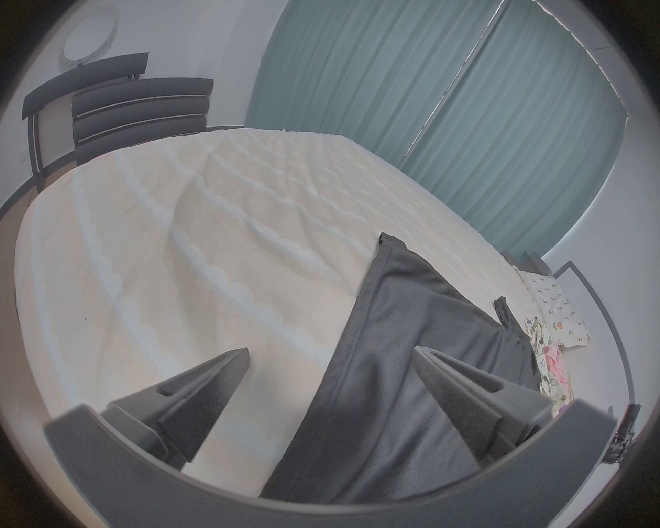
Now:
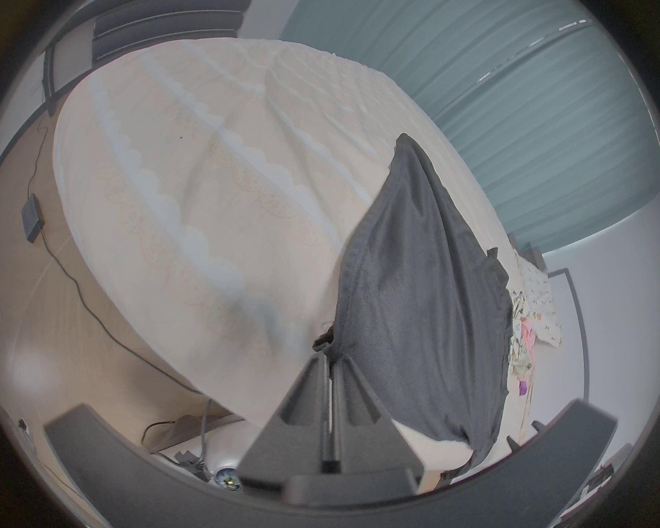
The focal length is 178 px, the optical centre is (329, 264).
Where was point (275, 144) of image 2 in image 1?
[171, 313]
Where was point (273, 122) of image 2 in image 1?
[173, 272]
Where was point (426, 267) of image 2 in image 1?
[405, 410]
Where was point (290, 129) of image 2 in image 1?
[198, 272]
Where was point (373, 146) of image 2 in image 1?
[320, 247]
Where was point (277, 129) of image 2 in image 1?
[176, 284]
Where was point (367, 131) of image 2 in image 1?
[313, 226]
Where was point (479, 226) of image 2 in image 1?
[472, 273]
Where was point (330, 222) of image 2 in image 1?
[248, 414]
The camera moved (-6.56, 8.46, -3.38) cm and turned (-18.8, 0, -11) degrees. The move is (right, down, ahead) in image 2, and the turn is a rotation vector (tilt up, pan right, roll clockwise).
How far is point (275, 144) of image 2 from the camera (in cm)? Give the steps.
Match in image 1: (171, 313)
Lens distortion: too large to triangulate
Estimated depth ≈ 13.5 cm
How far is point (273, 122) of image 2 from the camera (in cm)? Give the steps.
Match in image 1: (173, 272)
Lens distortion: too large to triangulate
Estimated depth ≈ 14.1 cm
